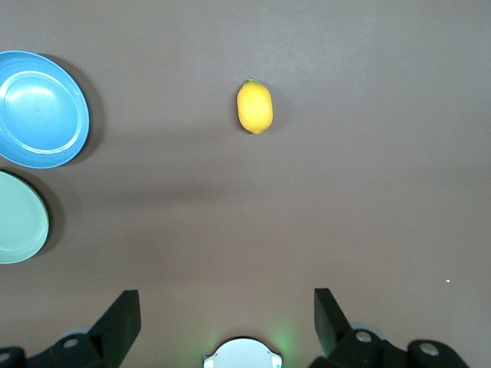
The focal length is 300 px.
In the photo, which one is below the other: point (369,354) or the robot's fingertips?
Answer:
point (369,354)
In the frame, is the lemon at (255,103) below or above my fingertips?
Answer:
above
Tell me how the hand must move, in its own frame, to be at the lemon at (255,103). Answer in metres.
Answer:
right: 0.026, up: 0.154, forward: 0.339
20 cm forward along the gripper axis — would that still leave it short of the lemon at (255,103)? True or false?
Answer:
true
